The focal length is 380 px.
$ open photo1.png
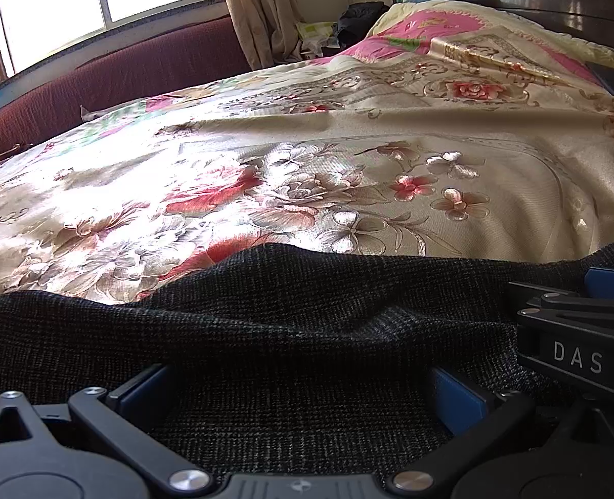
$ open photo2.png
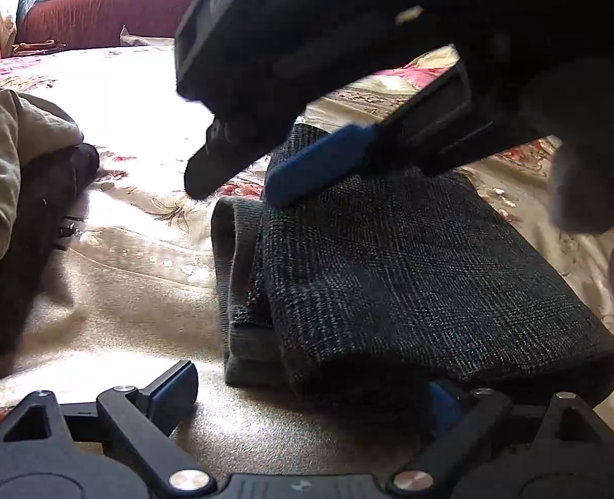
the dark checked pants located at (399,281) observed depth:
17.5cm
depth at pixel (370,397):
15.2cm
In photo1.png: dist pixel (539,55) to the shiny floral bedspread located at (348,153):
51.9cm
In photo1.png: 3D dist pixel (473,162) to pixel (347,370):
23.5cm
